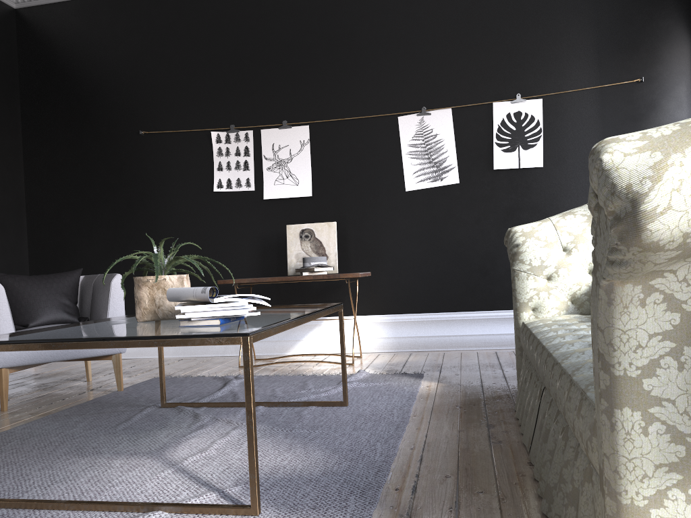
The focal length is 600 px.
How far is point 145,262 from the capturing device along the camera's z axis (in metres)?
2.53

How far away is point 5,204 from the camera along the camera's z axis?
18.8 ft

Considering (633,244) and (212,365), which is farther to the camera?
(212,365)

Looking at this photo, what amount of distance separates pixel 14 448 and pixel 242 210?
10.4 ft

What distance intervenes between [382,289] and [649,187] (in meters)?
4.43

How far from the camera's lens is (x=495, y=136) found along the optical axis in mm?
5075

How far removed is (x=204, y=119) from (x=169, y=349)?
2.18 metres

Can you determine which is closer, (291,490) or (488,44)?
(291,490)

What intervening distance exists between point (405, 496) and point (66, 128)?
536 centimetres

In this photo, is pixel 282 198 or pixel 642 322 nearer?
pixel 642 322

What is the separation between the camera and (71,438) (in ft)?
9.36

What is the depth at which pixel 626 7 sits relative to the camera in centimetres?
488

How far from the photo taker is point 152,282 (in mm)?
2333

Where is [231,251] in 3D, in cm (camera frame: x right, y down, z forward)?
(-106, -18, 557)

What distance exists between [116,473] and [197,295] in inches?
30.4

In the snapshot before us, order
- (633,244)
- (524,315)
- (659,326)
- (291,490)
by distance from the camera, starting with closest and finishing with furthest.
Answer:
(633,244), (659,326), (291,490), (524,315)

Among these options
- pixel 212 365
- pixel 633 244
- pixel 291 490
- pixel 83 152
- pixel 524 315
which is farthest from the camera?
pixel 83 152

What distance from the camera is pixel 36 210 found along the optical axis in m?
5.96

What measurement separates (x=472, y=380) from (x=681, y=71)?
10.3ft

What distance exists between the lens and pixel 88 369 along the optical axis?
14.8 feet

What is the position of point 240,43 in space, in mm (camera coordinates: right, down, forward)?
(-969, -2101, 5523)

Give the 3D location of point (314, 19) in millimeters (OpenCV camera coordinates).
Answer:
(-282, -2261, 5386)

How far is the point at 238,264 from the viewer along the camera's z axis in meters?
5.55
